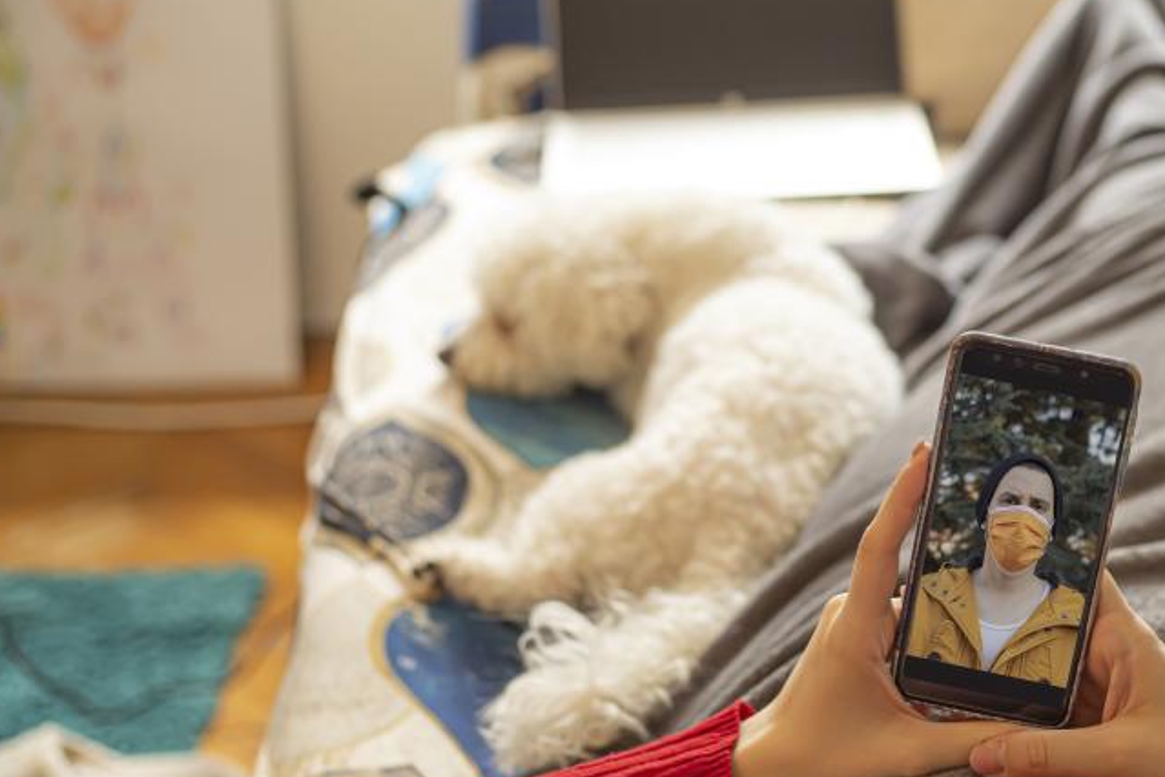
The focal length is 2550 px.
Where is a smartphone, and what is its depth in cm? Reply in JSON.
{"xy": [1012, 529], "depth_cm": 113.4}
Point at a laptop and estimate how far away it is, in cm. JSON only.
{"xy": [728, 48], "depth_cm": 231.6}
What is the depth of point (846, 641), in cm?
116.4
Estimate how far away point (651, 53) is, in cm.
231.1
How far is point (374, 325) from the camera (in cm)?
190.3
